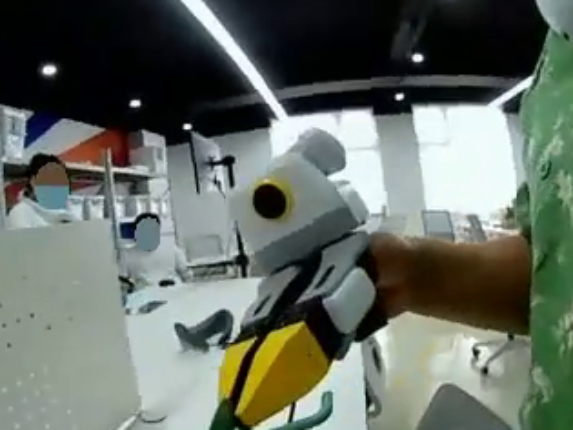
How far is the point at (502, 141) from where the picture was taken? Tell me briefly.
It's roughly 5.35 meters from the lens.
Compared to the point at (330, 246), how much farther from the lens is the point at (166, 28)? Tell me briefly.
About 3.01 meters further away.
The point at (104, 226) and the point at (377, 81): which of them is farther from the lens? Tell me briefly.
The point at (377, 81), by depth.
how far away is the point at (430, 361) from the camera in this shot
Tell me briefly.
Around 2.41 meters.
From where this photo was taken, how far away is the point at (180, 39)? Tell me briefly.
It's roughly 3.51 meters from the lens.
